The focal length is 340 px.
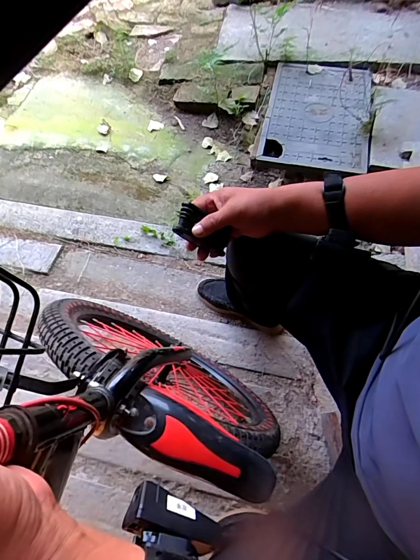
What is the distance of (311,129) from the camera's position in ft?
3.944

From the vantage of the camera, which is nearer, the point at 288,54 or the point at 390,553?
the point at 390,553

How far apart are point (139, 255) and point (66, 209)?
36.7 centimetres

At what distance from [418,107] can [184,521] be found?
1.389 meters

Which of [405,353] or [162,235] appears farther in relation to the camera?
[162,235]

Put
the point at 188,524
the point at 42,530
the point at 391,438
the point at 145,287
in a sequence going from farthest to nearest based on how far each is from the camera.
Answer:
the point at 145,287 → the point at 391,438 → the point at 188,524 → the point at 42,530

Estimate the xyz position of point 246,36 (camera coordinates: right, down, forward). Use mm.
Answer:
(141, -931, 1308)

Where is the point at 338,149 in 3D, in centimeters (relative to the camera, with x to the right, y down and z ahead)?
(44.1, -44.6, 116.9)

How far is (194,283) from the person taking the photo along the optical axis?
1033mm

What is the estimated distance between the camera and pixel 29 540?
18.7 cm

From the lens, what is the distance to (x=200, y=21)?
5.032 feet

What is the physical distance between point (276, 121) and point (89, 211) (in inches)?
29.19

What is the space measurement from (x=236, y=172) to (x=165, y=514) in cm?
123.9

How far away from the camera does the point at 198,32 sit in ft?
4.988

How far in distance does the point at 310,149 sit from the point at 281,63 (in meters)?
0.428

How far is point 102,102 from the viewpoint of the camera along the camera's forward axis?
155.2 cm

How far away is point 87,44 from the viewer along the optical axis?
68.89 inches

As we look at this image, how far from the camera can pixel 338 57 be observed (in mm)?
1249

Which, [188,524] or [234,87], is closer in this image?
[188,524]

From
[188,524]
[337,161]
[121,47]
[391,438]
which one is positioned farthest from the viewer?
[121,47]

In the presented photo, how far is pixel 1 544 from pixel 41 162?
148.4 cm

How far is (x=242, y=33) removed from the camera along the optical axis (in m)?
1.330

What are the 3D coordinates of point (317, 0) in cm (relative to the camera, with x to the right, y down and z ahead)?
(40.9, -106.6, 130.1)
